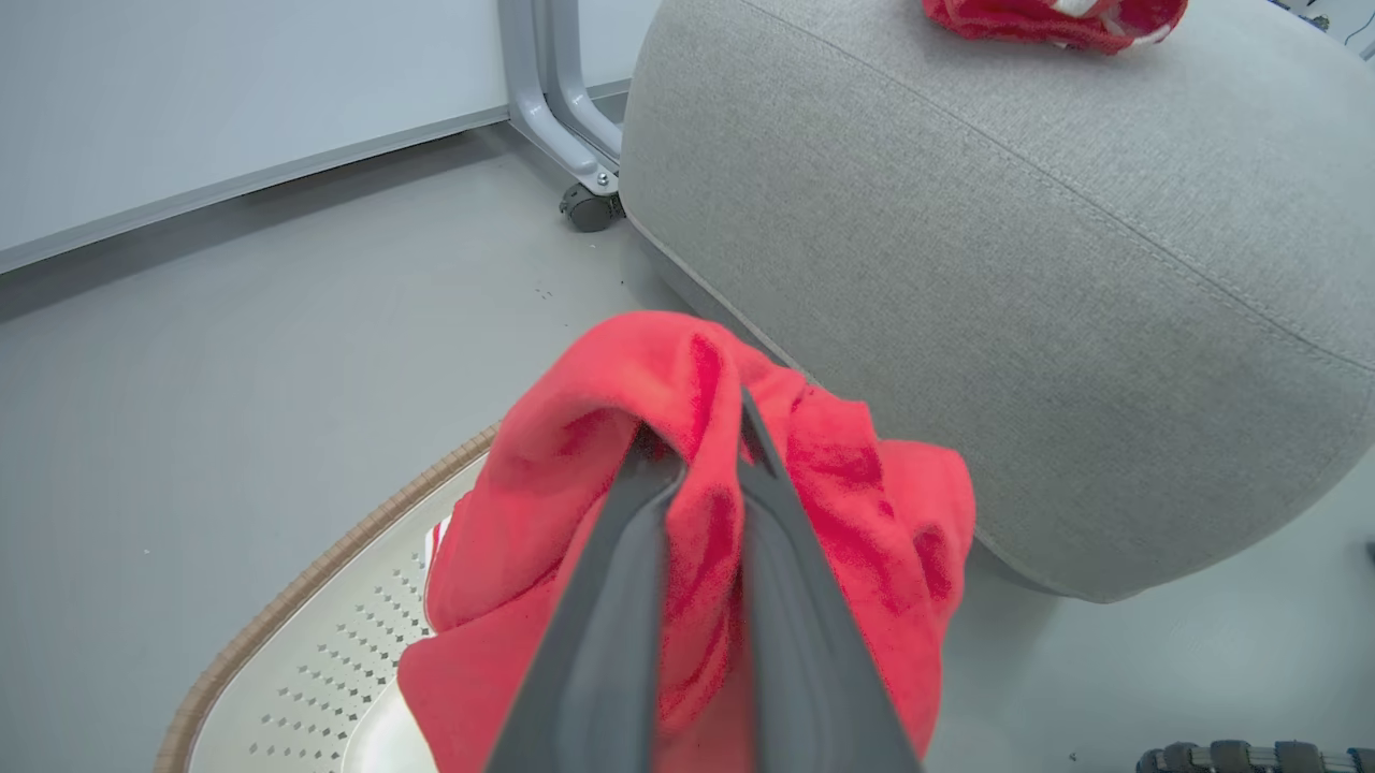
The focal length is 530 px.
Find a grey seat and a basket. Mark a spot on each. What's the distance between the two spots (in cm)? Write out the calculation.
Grey seat: pixel (1021, 270), depth ~ 28.5 cm
Basket: pixel (313, 667), depth ~ 27.0 cm
Difference in the image plane ~ 43.4 cm
Depth difference = 28.5 - 27.0 = 1.5 cm
Distance = sqrt(difference in the image plane**2 + depth difference**2) = sqrt(43.4**2 + 1.5**2) = 43.4 cm
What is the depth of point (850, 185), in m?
0.332
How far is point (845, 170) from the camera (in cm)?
33.2
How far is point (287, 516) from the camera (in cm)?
41.7
